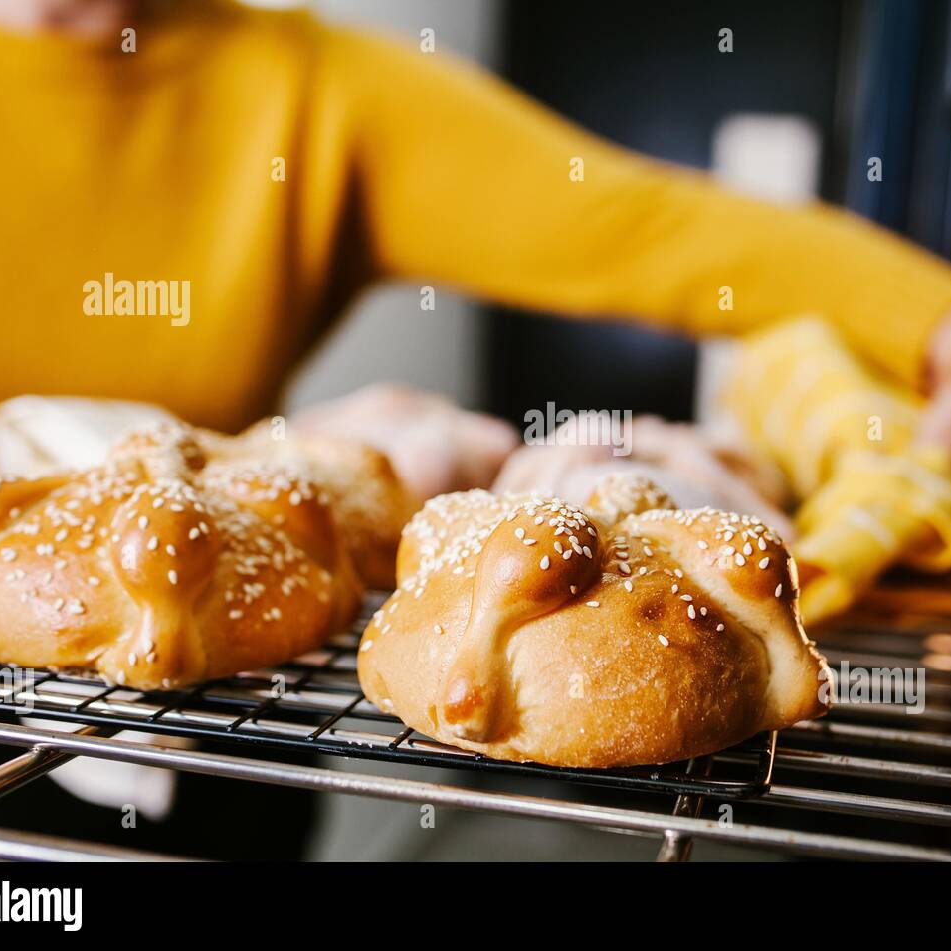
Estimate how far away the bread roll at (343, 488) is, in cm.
48.5
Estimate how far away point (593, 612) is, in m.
0.361
